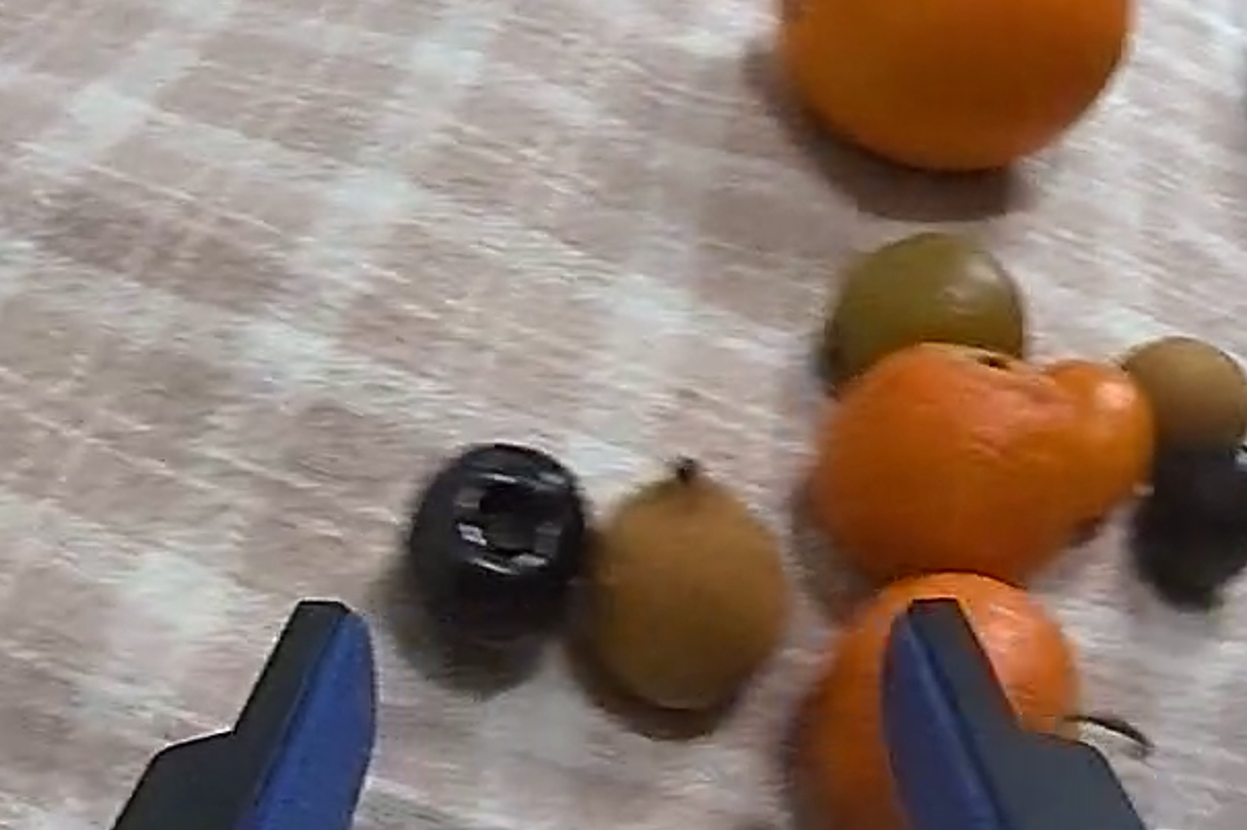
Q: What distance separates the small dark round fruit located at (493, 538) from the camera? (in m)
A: 0.144 m
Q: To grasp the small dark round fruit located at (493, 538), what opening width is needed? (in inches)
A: 0.8 in
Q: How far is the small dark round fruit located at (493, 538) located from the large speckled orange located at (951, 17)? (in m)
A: 0.131 m
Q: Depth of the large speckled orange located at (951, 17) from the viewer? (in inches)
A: 8.6 in
